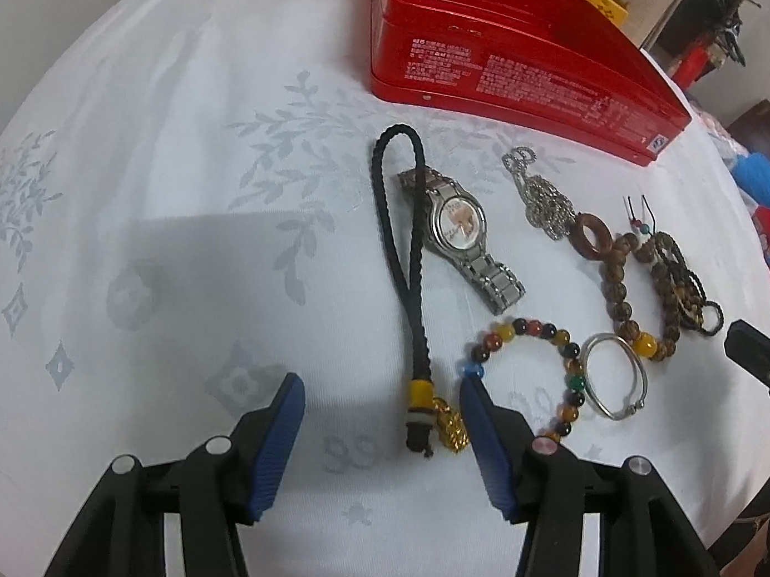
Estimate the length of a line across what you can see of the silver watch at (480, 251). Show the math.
Actual span ≈ 6.3 cm
Edge pixels: (425, 193), (522, 296)
Span in the image = √((522 − 425)² + (296 − 193)²) = 141 px
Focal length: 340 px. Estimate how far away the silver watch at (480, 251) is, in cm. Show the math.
Depth = focal length × actual span / span in the image = 340 × 6.3 / 141 = 15.2 cm
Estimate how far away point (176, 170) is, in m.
0.149
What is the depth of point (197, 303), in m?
0.130
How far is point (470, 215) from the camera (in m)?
0.149
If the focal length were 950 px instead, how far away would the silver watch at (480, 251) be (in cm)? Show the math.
Depth = focal length × actual span / span in the image = 950 × 6.3 / 141 = 42.4 cm
